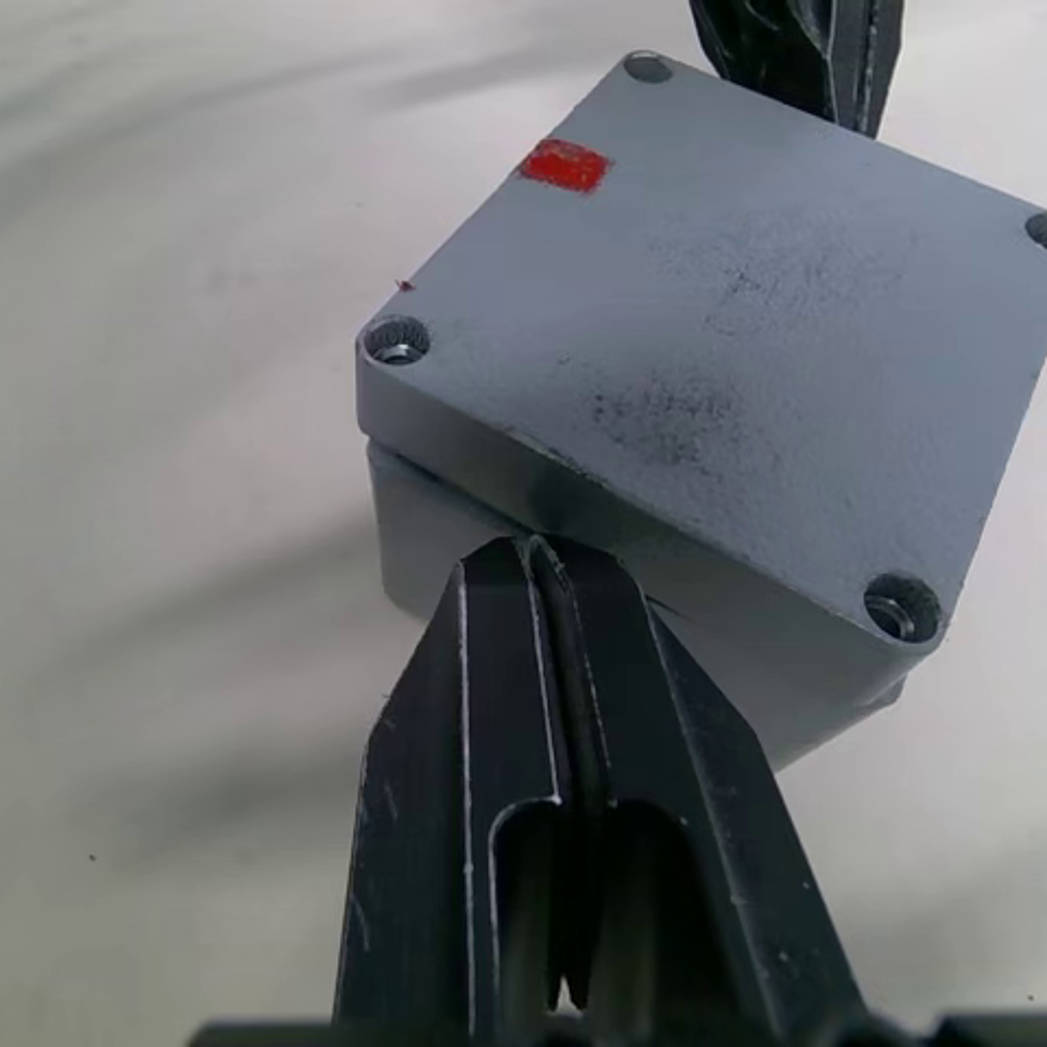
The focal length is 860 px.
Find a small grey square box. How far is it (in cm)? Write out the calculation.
Pixel: (727, 347)
Opposite edges: (413, 283), (985, 516)
Apparent size = √((985 - 413)² + (516 - 283)²) = 618 px
Real size ≈ 6.6 cm
Depth = focal length · real size / apparent size = 860 · 6.6 / 618 = 9.2 cm
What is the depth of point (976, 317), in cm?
10.5
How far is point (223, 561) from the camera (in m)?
0.15
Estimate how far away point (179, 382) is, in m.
0.17
